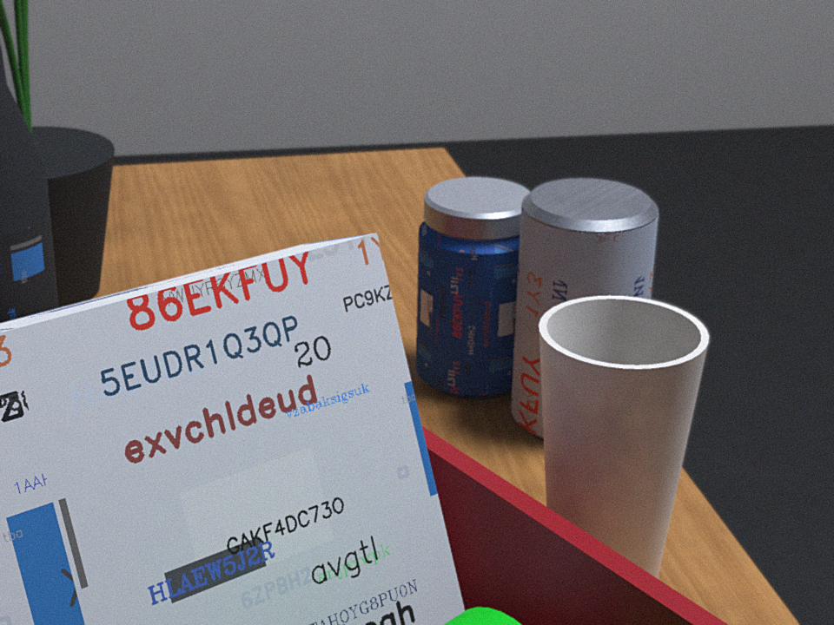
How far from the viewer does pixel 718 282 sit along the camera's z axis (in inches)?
107.91

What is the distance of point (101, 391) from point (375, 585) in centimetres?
12.8

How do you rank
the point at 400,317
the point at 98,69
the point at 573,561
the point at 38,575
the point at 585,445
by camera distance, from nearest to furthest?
the point at 38,575, the point at 573,561, the point at 585,445, the point at 400,317, the point at 98,69

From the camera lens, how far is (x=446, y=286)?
77.1 centimetres

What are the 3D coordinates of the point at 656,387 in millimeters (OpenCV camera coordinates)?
(93, 29, 588)

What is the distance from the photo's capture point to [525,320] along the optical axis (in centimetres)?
74.2

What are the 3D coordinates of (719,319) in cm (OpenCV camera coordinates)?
(52.0, 1.1, 259.9)

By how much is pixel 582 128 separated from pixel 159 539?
3.070 metres

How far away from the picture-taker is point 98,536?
48.8cm

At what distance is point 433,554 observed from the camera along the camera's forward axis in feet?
1.846

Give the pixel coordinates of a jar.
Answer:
(468, 286)

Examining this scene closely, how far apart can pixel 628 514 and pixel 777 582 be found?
4.432 ft

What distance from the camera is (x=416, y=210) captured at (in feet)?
3.447

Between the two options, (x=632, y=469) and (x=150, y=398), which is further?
(x=632, y=469)

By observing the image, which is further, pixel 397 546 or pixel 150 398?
pixel 397 546

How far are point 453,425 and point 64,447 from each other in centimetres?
32.0

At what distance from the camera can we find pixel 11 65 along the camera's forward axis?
0.849 meters

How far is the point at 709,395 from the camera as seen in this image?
7.687 feet
